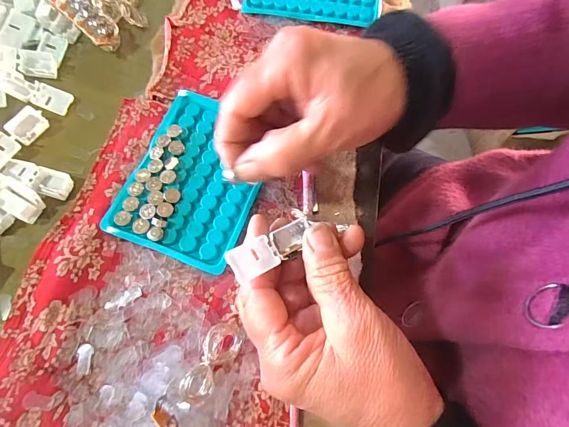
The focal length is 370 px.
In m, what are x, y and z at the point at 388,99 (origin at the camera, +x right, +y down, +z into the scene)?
(0.056, -0.062, 0.198)

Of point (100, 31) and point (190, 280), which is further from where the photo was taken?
point (100, 31)

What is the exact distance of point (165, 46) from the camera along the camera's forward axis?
1.039 ft

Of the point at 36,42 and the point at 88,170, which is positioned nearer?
the point at 88,170

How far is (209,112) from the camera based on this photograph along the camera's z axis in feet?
0.991

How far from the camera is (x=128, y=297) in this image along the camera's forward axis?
24.7 centimetres

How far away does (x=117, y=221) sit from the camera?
0.851 ft

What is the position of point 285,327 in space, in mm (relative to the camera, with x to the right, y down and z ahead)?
(0, 60, 191)

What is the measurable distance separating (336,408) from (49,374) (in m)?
0.178

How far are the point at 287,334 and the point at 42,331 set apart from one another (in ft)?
0.539

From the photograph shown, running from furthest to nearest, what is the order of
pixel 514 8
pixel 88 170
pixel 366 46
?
pixel 88 170, pixel 514 8, pixel 366 46

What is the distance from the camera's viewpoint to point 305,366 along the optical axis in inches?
7.09

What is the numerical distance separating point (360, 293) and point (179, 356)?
4.94 inches

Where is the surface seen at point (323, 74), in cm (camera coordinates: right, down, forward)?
(2.1, -7.3, 19.2)

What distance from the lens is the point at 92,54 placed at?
0.328 meters

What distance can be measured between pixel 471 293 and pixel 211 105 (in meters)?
0.247

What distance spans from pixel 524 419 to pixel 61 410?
25.8 centimetres

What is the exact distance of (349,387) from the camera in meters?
0.173

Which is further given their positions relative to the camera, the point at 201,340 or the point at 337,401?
the point at 201,340

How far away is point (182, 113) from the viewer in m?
0.300

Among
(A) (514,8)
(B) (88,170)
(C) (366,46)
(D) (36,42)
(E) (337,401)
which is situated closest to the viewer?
(E) (337,401)

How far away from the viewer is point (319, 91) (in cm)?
19.6

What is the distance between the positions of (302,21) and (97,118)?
8.17 inches
